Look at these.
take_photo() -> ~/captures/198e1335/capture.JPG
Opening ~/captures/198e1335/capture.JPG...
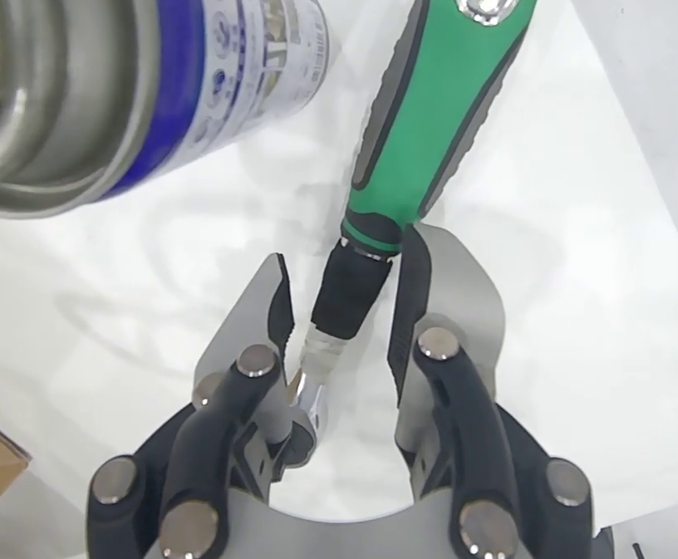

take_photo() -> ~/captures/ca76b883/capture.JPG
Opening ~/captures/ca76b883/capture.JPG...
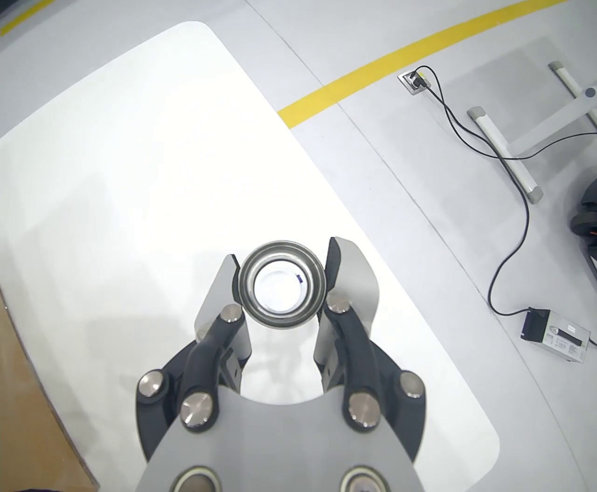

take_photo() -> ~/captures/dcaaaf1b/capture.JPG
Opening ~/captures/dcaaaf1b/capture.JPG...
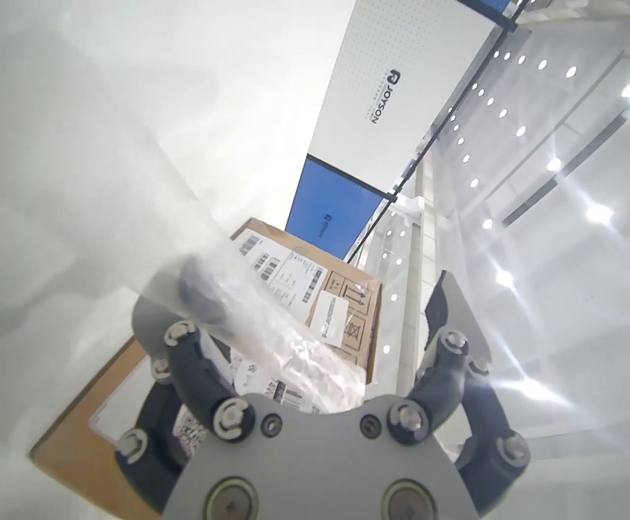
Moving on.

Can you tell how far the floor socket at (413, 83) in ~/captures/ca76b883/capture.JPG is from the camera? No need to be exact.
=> Close to 95 centimeters.
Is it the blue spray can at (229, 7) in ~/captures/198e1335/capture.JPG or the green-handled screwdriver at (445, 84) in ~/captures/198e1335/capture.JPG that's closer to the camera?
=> The blue spray can is nearer.
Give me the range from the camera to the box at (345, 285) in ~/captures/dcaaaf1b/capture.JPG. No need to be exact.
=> It's roughly 24 centimeters from the lens.
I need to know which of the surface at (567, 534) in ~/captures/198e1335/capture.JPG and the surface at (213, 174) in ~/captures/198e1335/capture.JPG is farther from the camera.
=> The surface at (213, 174) in ~/captures/198e1335/capture.JPG, I'd say.
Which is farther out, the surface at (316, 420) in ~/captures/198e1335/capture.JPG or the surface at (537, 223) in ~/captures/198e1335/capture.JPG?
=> That would be the surface at (316, 420) in ~/captures/198e1335/capture.JPG.
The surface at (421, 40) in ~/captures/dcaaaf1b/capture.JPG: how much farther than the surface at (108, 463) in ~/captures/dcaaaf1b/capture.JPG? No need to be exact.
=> by 144 centimeters
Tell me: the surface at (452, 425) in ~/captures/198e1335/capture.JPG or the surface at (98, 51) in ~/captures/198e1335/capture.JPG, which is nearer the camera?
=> The surface at (98, 51) in ~/captures/198e1335/capture.JPG is closest.
